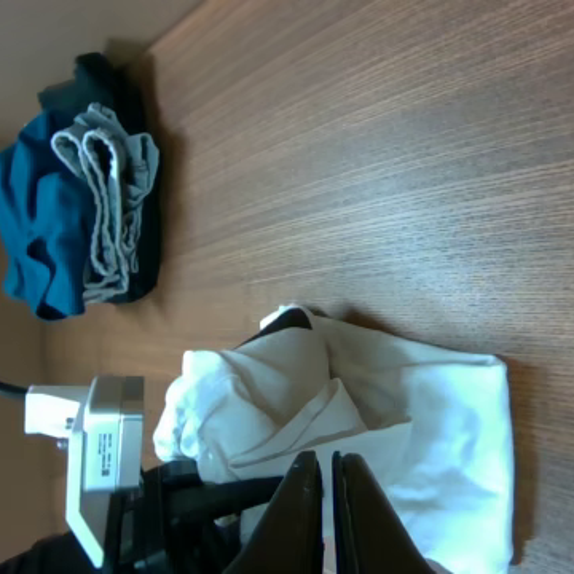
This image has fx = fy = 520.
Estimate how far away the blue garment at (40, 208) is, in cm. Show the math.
True size ≈ 19.7 cm
Opposite edges: (23, 130), (63, 315)
Apparent size = √((63 − 23)² + (315 − 130)²) = 189 px
Distance = focal length × true size ÷ apparent size = 520 × 19.7 ÷ 189 = 54.2 cm
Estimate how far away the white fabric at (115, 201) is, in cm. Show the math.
True size ≈ 18.1 cm
Opposite edges: (94, 103), (131, 272)
Apparent size = √((131 − 94)² + (272 − 103)²) = 173 px
Distance = focal length × true size ÷ apparent size = 520 × 18.1 ÷ 173 = 54.4 cm
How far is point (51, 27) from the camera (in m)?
0.540
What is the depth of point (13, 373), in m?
0.877
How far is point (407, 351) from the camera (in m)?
0.332
